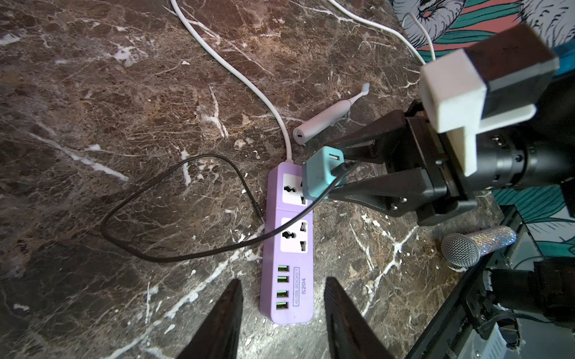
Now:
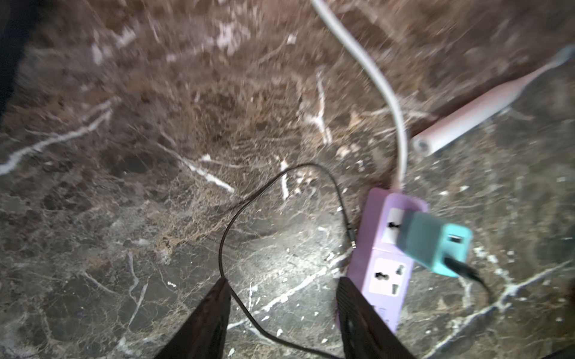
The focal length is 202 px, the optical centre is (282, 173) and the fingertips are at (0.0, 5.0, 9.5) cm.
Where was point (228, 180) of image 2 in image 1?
[122, 168]
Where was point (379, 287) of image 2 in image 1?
[289, 245]
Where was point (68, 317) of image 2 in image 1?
out of view
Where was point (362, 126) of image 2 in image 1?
[252, 125]
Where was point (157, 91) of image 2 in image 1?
[39, 86]
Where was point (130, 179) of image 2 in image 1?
out of view
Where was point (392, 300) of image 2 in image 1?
[303, 258]
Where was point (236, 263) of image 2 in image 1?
[129, 260]
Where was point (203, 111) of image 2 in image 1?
[95, 106]
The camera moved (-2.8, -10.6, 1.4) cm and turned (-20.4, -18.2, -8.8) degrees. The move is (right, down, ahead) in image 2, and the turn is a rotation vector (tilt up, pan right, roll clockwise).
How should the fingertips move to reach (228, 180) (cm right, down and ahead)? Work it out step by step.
In image 1: (122, 168)
Lens distortion: small
Corrected for the turn = (122, 168) rotated by (20.4, 18.2, 8.8) degrees = (207, 81)
Shift in y = 81 - 180 = -99 px
Pixels from centre = 81 - 173 = -92 px
Depth = (focal length * move down - pixels from centre * move ahead) / shift = (202 * (-10.6) - (-92) * 1.4) / (-99) = (-2141.2 - (-128.8)) / (-99) = -2012.4 / (-99) = 20.3 cm
Right of the camera = (x - centre x) * depth / focal length = (228 - 282) * 20.3 / 202 = -5.4 cm
Down from the camera = (y - centre y) * depth / focal length = (180 - 173) * 20.3 / 202 = 0.7 cm
From the fingertips = (right, down, depth) - fingertips = (-5.4, 0.7, 20.3) - (0.0, 5.0, 9.5) = (-5.4, -4.3, 10.8) cm
Between the fingers? no
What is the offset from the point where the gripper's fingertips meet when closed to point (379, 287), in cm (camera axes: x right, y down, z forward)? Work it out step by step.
In image 1: (289, 245)
Lens distortion: small
Corrected for the turn = (289, 245) rotated by (20.4, 18.2, 8.8) degrees = (348, 177)
Shift in y = 177 - 287 = -110 px
Pixels from centre = 177 - 173 = 4 px
Depth = (focal length * move down - pixels from centre * move ahead) / shift = (202 * (-10.6) - 4 * 1.4) / (-110) = (-2141.2 - 5.6) / (-110) = -2146.8 / (-110) = 19.5 cm
Right of the camera ~ 9.4 cm
Down from the camera ~ 10.3 cm
From the fingertips = (right, down, depth) - fingertips = (9.4, 10.3, 19.5) - (0.0, 5.0, 9.5) = (9.4, 5.3, 10.0) cm
Between the fingers? no
